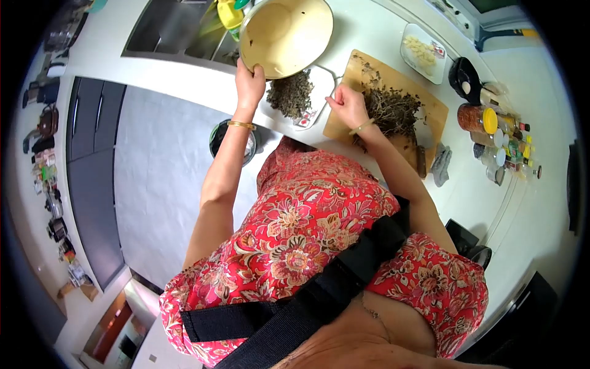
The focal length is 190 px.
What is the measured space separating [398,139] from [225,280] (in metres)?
0.599

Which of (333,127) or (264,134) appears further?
(264,134)

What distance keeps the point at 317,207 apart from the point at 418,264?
4.80 inches

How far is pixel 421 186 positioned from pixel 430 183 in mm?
418

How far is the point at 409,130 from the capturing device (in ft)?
1.531

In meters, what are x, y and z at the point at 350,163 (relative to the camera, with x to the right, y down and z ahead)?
(0.131, -0.052, 0.420)

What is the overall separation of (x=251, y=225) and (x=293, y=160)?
0.943ft

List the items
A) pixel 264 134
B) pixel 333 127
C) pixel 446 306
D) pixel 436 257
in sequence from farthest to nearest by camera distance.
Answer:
1. pixel 264 134
2. pixel 333 127
3. pixel 436 257
4. pixel 446 306

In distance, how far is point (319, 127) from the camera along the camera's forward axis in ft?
1.727

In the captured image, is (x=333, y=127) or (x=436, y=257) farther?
(x=333, y=127)

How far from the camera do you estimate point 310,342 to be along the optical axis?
4.06 inches

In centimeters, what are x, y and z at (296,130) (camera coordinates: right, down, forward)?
(0.7, -15.4, 50.8)

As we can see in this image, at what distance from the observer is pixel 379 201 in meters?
0.197

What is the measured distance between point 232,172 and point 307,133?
0.279 metres

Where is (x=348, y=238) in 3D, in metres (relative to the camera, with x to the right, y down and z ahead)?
(0.052, 0.050, 0.169)

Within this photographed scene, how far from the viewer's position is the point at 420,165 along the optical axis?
0.541 m

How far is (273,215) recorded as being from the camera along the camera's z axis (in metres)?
0.188

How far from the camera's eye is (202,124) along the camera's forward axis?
4.185 feet

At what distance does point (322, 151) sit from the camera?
0.449 m

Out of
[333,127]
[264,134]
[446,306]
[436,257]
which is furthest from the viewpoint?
[264,134]

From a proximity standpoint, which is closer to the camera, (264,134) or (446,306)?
(446,306)

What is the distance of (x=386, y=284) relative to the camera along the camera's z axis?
133 millimetres

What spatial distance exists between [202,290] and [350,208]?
171 millimetres
